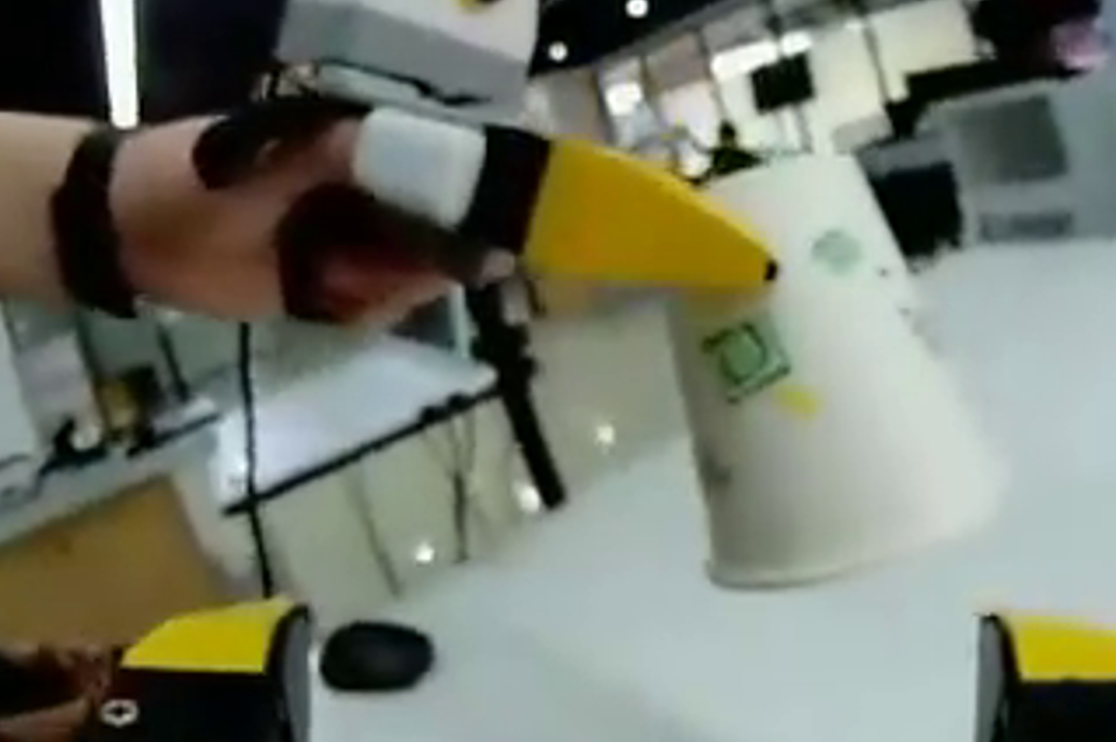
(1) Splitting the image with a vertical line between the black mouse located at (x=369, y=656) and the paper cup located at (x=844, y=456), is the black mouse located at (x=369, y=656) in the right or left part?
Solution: left
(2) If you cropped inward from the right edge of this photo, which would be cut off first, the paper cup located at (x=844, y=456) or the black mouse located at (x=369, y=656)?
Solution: the paper cup
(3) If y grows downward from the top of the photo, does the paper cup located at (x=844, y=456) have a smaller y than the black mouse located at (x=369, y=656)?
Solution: yes
